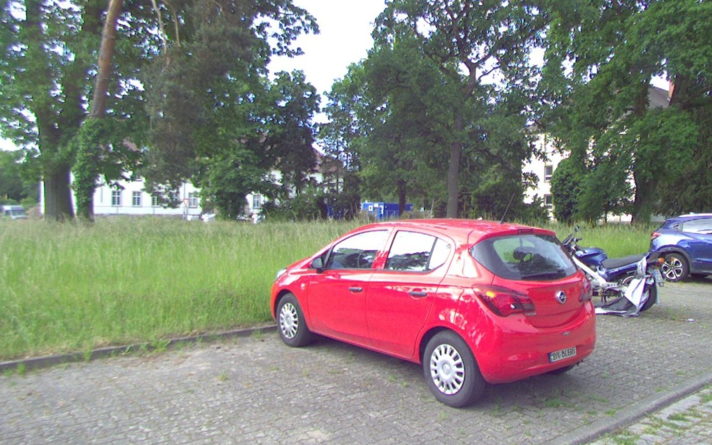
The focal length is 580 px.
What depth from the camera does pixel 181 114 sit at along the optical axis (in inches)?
848

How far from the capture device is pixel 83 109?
88.9 feet

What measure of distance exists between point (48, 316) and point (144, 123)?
19.4 m

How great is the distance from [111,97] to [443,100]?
15.5 meters

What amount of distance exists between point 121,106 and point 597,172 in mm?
26459

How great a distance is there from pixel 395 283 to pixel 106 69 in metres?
21.4

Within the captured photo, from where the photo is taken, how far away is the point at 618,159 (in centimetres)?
3066

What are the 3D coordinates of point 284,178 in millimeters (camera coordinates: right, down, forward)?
(-6135, -3704, 51460)

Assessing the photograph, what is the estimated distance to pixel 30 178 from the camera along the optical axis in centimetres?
2647

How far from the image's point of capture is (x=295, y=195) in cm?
5262

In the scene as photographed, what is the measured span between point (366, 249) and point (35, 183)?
25350mm

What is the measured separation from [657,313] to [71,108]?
24520 mm

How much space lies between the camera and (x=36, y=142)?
26.1 m

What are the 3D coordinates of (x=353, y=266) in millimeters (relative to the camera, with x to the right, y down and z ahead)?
(-17, 441, 6011)

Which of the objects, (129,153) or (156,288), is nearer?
(156,288)

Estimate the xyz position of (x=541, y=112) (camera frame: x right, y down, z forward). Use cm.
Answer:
(872, -497, 2622)

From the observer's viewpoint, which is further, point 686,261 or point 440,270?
point 686,261

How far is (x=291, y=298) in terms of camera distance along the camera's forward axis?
671 centimetres

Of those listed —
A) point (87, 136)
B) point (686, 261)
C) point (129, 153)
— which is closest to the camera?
point (686, 261)

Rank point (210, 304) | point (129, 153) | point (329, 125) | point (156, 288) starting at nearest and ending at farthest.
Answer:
point (210, 304) → point (156, 288) → point (129, 153) → point (329, 125)

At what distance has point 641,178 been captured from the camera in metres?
30.3

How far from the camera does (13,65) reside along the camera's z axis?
24.4 metres
